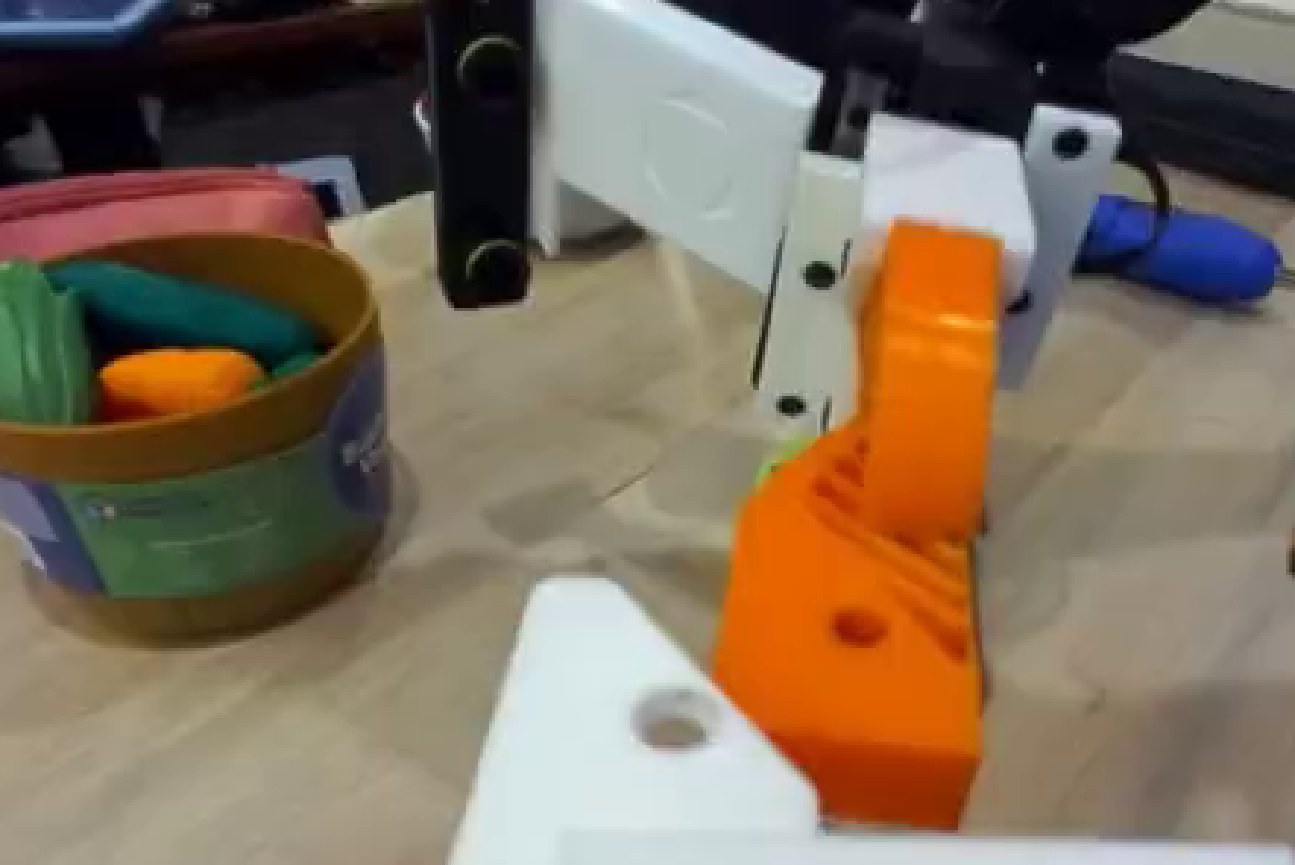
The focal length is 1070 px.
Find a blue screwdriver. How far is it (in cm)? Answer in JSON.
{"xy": [1211, 262], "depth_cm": 59.7}
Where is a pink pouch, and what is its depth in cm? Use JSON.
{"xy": [65, 215], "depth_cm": 45.4}
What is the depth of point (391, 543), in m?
0.423
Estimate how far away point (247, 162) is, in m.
3.017
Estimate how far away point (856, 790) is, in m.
0.150
